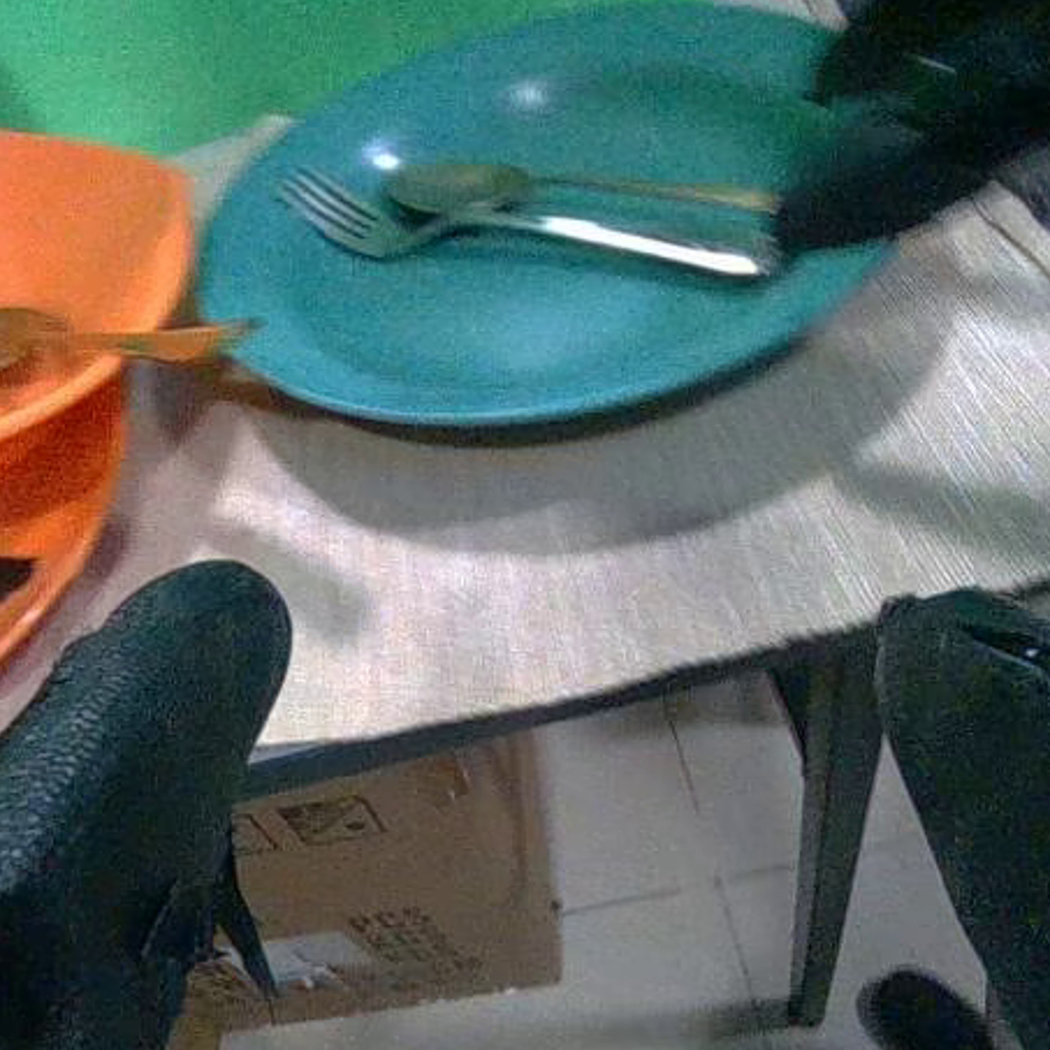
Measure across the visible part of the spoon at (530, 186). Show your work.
True span ≈ 12.2 cm
Opposite edges: (385, 186), (733, 186)
Span in pixels = 733 - 385 = 348 px
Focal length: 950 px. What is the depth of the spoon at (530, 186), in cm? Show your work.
Depth = focal length * true span / span in pixels = 950 * 12.2 / 348 = 33.3 cm
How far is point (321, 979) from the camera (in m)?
0.746
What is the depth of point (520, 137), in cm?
35.1
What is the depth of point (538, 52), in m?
0.358
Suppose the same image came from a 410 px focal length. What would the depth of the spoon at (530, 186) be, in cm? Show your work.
Depth = focal length * true span / span in pixels = 410 * 12.2 / 348 = 14.4 cm
